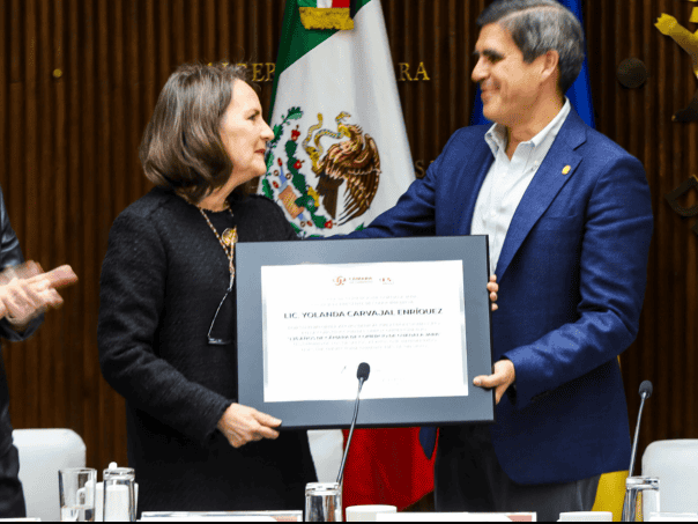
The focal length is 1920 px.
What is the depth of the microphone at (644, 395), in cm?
379.5
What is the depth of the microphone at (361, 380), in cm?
397.5
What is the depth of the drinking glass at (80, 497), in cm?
362.8
